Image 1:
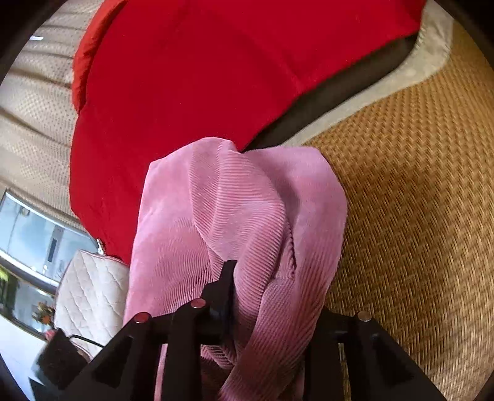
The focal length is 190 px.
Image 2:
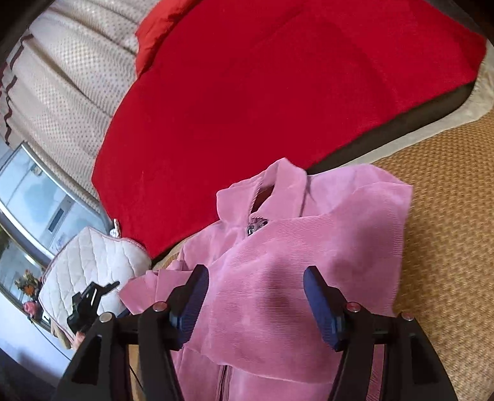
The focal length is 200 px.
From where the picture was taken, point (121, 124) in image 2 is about 54 centimeters away.
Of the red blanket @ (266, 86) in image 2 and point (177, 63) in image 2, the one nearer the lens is the red blanket @ (266, 86) in image 2.
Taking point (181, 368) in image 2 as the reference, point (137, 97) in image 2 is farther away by 29 centimeters.
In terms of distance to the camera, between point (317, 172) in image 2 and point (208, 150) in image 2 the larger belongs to point (208, 150) in image 2.
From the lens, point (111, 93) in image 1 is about 28 centimeters away.
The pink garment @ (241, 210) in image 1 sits 11 centimeters from the camera.
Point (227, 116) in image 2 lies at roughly 35 centimeters from the camera.
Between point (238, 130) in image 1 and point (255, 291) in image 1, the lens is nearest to point (255, 291) in image 1.
